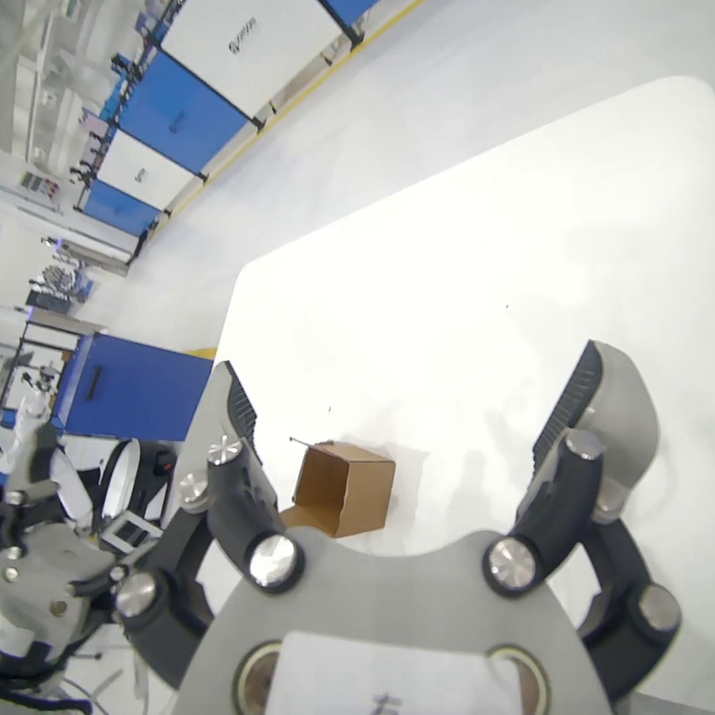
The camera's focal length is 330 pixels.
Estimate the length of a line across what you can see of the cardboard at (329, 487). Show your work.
Real size ≈ 11.4 cm
Endpoints: (298, 481), (388, 500)
Apparent size = sqrt((388 - 298)^2 + (500 - 481)^2) = 92 px
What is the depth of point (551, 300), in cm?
35.7
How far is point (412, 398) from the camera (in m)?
0.426
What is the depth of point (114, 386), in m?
1.285
